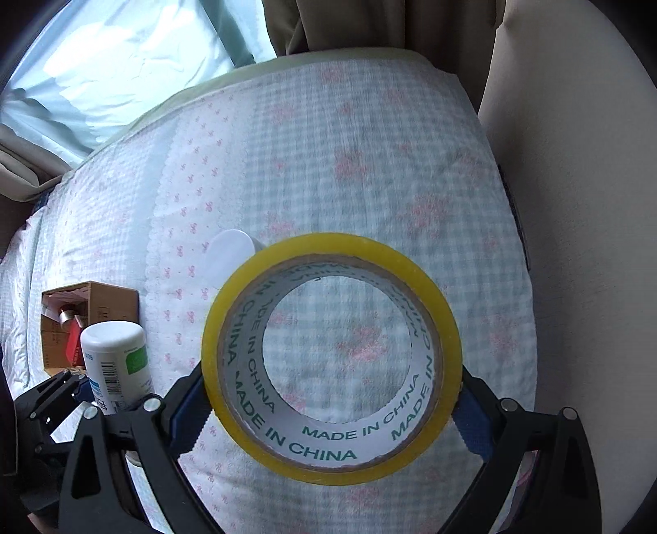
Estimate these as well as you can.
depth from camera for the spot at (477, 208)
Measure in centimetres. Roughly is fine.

Estimated at 26 centimetres.

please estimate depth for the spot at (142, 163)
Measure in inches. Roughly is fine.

About 15 inches.

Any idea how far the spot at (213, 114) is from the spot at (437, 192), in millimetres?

Best guess: 414 millimetres.

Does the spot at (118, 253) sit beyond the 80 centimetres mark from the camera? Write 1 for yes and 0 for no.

0

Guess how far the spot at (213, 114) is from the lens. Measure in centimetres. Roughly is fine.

It's 36 centimetres away.

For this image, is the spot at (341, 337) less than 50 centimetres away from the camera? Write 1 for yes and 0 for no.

1

